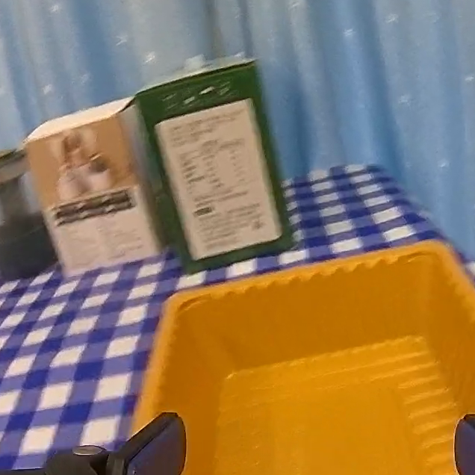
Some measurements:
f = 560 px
Getting the orange plastic tray @ (x=315, y=385) to the green box @ (x=216, y=189) means moving it which way on screen, right or left?
left
Which vertical direction in the frame gets the orange plastic tray @ (x=315, y=385) over to the green box @ (x=216, y=189)?
up
Looking at the gripper camera image, is the green box @ (x=216, y=189) narrower than 6.8 cm?
nope
